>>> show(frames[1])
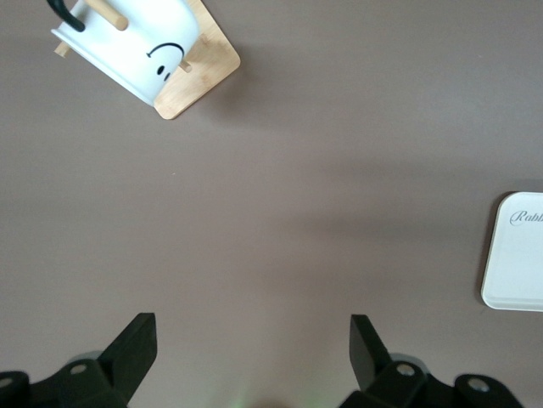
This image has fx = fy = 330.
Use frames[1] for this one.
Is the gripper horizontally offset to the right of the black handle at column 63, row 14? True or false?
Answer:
True.
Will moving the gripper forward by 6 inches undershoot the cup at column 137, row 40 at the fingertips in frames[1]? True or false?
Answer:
False.
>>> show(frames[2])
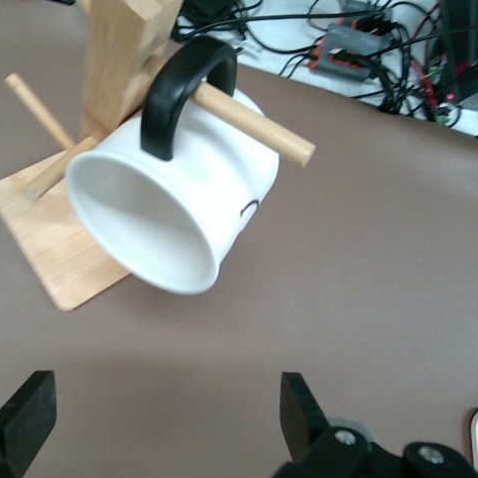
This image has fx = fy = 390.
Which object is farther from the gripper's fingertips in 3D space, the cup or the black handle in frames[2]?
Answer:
black handle
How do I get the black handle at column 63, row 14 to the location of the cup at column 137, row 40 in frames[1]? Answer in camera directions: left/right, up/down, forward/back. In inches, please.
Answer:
right: 1.7, down: 0.2, forward: 0.9
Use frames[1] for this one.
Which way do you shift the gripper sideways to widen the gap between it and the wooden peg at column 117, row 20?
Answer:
right
